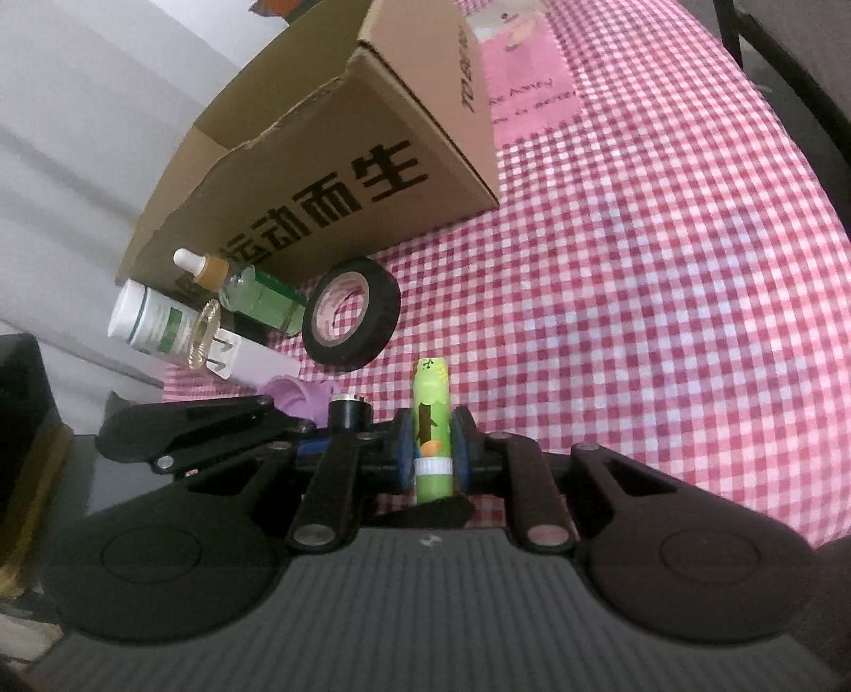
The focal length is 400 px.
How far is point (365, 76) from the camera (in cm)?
12.4
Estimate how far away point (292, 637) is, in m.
0.04
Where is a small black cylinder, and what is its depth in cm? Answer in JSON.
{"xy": [350, 412], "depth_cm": 17.3}
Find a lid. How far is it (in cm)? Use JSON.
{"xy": [128, 309], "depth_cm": 24.0}
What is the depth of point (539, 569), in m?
0.05
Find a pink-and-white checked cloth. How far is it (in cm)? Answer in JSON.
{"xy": [651, 296], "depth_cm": 14.2}
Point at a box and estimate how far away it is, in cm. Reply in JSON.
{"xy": [350, 140], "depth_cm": 15.5}
